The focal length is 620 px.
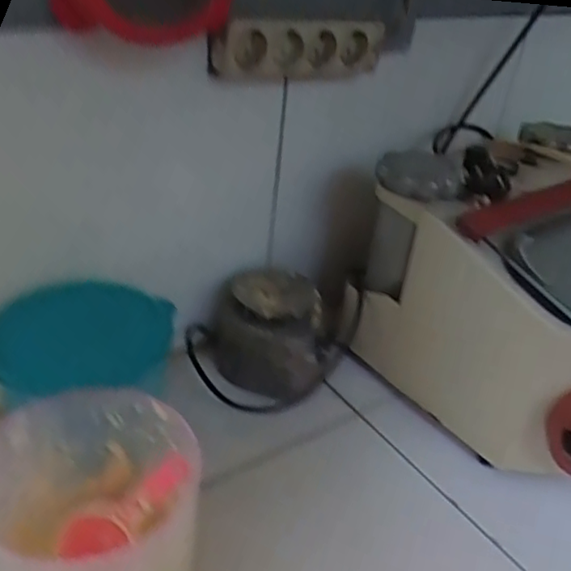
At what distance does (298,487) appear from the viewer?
27.55 inches

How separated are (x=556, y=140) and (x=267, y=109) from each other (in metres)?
0.404

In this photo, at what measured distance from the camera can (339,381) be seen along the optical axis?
774 mm

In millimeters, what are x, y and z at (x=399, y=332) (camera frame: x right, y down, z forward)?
(133, 55, 726)

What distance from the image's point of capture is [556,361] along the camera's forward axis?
590 millimetres

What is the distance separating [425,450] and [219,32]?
49.8 cm

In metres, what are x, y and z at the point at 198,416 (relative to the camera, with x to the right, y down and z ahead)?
(-0.098, 0.148, 0.700)

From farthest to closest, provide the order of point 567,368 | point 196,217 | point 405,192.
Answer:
point 196,217, point 405,192, point 567,368

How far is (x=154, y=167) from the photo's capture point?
0.786 meters

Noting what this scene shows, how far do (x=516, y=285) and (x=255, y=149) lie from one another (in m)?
0.334

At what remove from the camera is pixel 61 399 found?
1.704 feet

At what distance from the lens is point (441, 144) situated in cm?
83.2

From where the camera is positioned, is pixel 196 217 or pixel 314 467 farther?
pixel 196 217

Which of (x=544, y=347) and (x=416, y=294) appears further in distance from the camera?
(x=416, y=294)

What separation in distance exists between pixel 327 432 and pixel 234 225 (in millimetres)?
287

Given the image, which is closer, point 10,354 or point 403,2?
point 10,354

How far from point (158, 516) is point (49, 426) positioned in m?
0.119

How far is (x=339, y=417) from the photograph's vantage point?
732mm

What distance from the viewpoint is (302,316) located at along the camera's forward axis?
745 millimetres

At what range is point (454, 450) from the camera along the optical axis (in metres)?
0.702

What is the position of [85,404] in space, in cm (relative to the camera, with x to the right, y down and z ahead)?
(-17.0, 10.1, 52.6)

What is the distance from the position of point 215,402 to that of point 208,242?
23.0 cm

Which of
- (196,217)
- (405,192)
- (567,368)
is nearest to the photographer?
(567,368)
